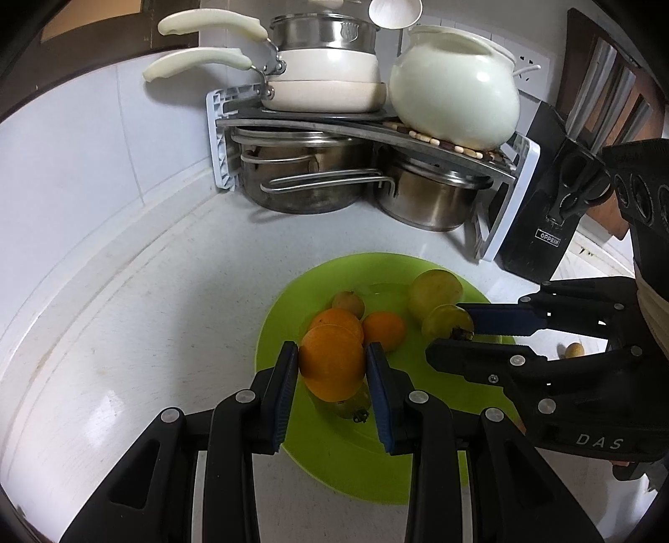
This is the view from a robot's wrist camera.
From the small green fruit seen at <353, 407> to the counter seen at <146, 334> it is 7.6 inches.
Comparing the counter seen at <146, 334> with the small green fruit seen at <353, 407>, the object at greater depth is the counter.
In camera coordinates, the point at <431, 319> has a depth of 5.1 inches.
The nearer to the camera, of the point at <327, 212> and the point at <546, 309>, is the point at <546, 309>.
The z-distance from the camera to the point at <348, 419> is 6.1 inches.
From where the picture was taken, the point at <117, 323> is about 7.5 inches away.
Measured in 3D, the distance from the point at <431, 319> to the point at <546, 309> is 2.8 inches.
